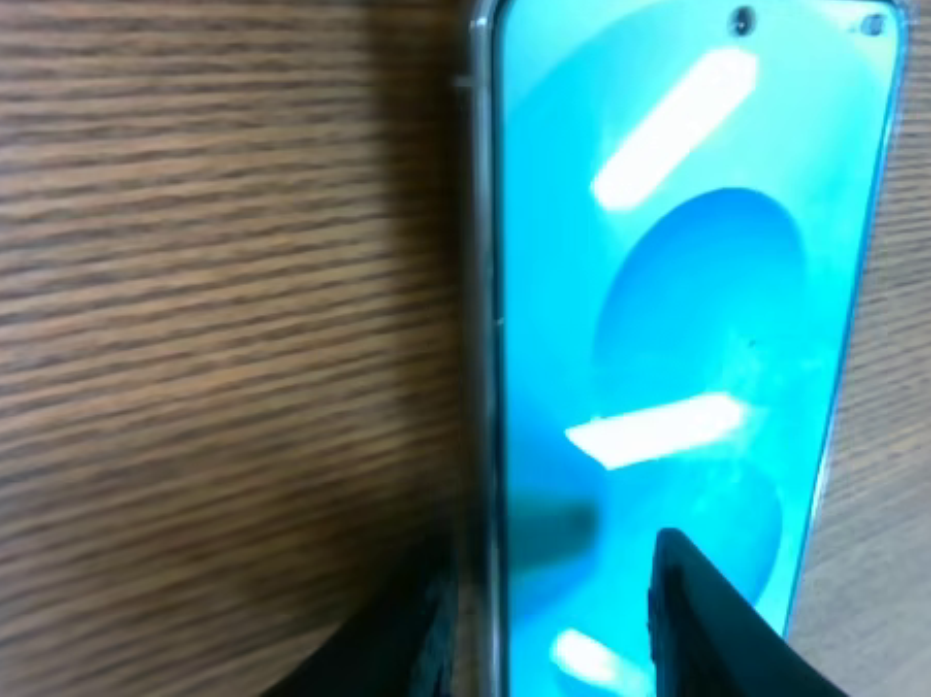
Should the hand be moved left or right to match up with the phone near (678, 85)?
Pretty sure it's right.
How far away along the pointing direction is the phone near (678, 85) from the gripper fingertips?
About 1.6cm, forward only.
